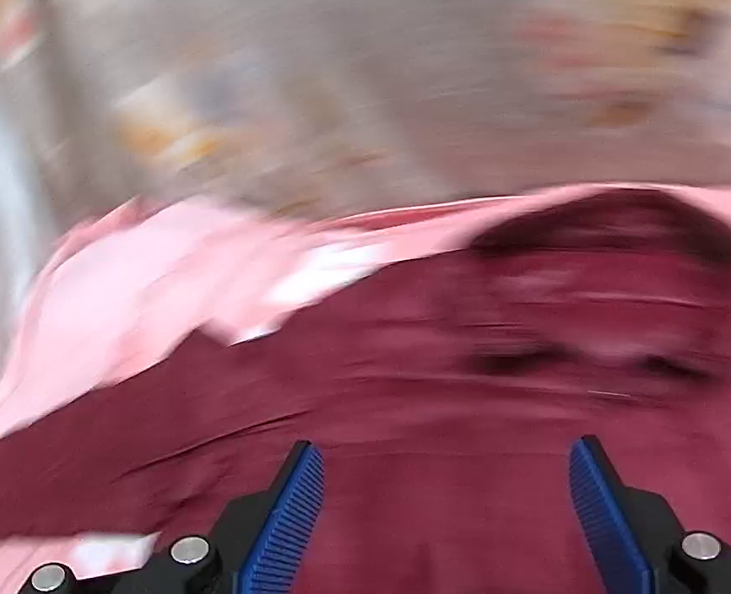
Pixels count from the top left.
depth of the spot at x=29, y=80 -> roughly 51.8 centimeters
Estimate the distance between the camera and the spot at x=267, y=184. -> roughly 58.2 centimeters
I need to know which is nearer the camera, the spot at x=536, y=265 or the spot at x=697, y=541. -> the spot at x=697, y=541
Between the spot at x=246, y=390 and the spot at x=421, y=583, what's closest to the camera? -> the spot at x=421, y=583
